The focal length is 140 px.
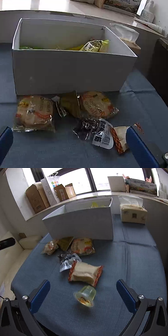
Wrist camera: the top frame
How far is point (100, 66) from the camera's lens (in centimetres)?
30.4

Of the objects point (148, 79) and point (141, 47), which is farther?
point (148, 79)

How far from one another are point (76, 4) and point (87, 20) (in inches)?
9.28

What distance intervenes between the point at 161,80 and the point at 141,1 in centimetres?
64.7

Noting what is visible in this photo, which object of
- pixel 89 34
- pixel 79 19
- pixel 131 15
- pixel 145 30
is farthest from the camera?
pixel 131 15

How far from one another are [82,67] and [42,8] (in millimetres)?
338

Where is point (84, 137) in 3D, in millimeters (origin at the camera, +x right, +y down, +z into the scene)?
(3, 107, 259)

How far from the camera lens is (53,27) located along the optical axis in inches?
15.90

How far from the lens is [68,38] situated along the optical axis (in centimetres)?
44.5

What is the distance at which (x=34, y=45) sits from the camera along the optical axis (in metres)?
0.422

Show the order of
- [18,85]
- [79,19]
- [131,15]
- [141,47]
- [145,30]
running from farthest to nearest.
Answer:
[131,15]
[141,47]
[145,30]
[79,19]
[18,85]

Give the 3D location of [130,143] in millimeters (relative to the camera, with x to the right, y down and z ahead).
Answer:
(40, 49, 102)

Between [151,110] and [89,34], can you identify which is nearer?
[151,110]

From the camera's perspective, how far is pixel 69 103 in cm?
27.9

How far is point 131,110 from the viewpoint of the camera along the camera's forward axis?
35.0 centimetres

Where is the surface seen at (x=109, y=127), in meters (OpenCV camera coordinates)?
(0.056, 0.093, 0.282)

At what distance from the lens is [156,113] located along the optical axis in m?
0.371

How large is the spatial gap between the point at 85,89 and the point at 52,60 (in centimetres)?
12.2

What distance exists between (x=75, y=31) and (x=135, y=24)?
0.400 m

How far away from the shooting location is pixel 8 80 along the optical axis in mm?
316

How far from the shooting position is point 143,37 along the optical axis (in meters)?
0.659

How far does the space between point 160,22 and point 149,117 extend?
0.700 metres

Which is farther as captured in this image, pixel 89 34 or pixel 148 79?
pixel 148 79
